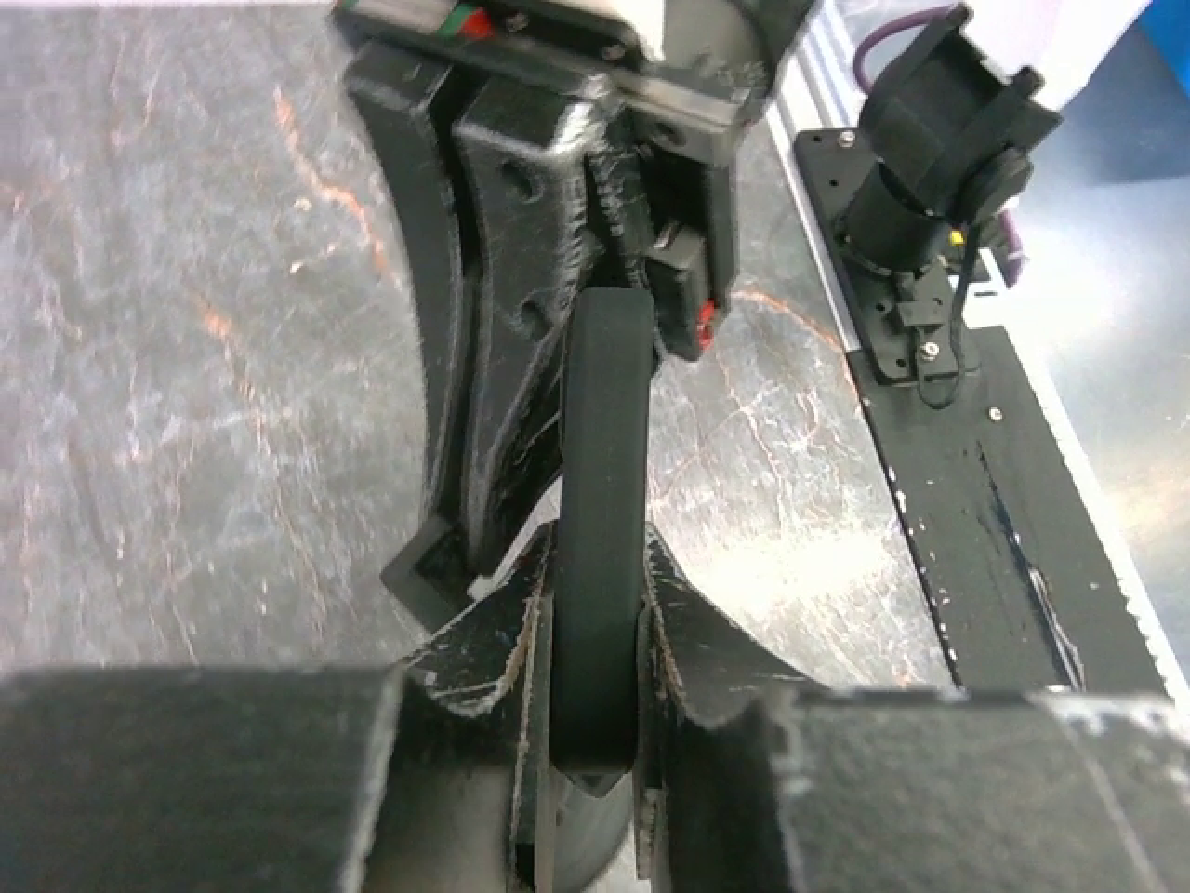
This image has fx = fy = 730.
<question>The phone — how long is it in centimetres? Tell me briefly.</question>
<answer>I'd put the phone at 7.0 cm.</answer>
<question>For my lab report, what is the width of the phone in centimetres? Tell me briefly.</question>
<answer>Somewhere near 1.2 cm.</answer>
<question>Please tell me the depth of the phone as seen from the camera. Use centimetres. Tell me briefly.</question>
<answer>It's 10.6 cm away.</answer>
